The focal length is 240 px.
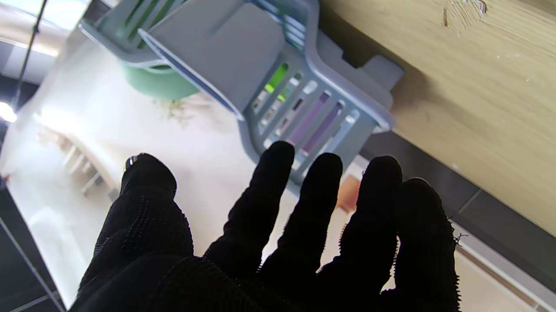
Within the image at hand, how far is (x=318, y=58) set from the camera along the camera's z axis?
0.27 metres

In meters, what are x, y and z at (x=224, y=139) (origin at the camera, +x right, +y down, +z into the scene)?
(-0.155, -0.073, 0.808)

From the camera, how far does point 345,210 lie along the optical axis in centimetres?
64.1

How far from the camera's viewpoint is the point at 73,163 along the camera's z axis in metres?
1.02

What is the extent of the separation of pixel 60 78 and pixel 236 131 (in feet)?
2.77

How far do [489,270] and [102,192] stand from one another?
4.007ft

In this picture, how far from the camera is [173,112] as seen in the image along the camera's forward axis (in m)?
0.90

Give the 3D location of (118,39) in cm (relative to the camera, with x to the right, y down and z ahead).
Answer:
(-21.1, -16.9, 32.7)

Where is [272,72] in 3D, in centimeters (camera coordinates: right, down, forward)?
(0.3, -10.8, 29.2)

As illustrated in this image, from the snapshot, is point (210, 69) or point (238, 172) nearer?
point (210, 69)

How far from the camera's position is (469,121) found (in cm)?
28.5

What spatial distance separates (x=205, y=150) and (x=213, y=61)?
24.47 inches

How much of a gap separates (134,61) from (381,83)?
318 millimetres

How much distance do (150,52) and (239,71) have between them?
6.03 inches

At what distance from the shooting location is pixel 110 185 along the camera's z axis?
936 millimetres

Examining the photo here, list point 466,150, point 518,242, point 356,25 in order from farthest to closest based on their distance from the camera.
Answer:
point 518,242, point 466,150, point 356,25

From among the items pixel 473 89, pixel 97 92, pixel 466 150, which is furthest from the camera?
pixel 97 92

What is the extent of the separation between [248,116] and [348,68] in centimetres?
13.1

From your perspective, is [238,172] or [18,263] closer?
[238,172]

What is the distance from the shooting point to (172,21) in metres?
0.24

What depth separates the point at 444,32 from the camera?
0.608 ft

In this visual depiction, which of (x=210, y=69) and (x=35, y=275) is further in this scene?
(x=35, y=275)

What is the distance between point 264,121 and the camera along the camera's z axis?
0.974 feet
